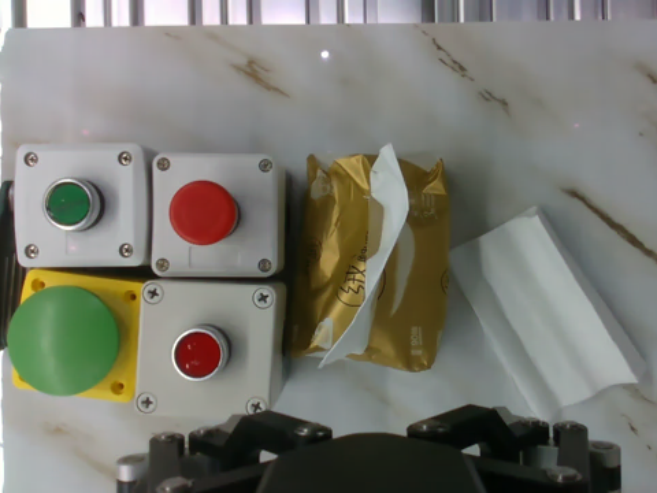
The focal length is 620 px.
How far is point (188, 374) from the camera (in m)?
0.325
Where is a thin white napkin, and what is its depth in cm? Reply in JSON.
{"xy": [565, 351], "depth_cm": 41.5}
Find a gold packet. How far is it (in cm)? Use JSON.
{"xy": [336, 238], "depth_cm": 38.3}
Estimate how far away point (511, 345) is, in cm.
41.8
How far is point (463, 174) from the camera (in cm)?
42.4
